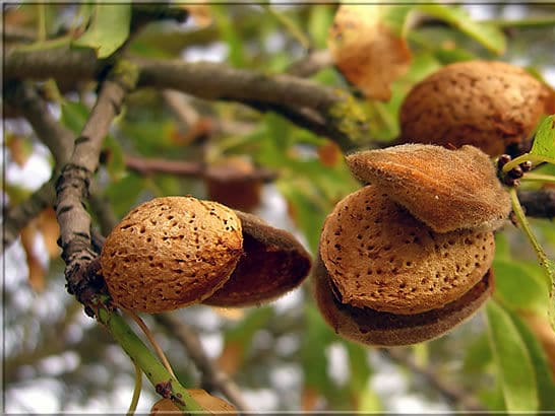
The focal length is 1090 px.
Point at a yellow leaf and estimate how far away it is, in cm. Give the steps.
Pixel: (367, 50)
Endpoints: (343, 5), (389, 98)
Size in pixels = √((389 - 343)² + (98 - 5)²) = 104 px
Real size ≈ 2.7 cm
Distance = focal length × real size / size in pixels = 1090 × 2.7 / 104 = 28.3 cm
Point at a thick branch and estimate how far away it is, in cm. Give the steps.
Pixel: (212, 88)
Endpoints: (11, 52), (362, 113)
Size in pixels = √((362 - 11)² + (113 - 52)²) = 356 px
Real size ≈ 9.3 cm
Distance = focal length × real size / size in pixels = 1090 × 9.3 / 356 = 28.5 cm
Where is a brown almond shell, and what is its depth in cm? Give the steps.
Pixel: (395, 323)
Endpoints: (322, 315), (489, 296)
Size in pixels = √((489 - 322)² + (315 - 296)²) = 168 px
Real size ≈ 3.5 cm
Distance = focal length × real size / size in pixels = 1090 × 3.5 / 168 = 22.7 cm
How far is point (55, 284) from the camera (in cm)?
43.3
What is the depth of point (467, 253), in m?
0.22
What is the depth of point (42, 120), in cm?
27.6
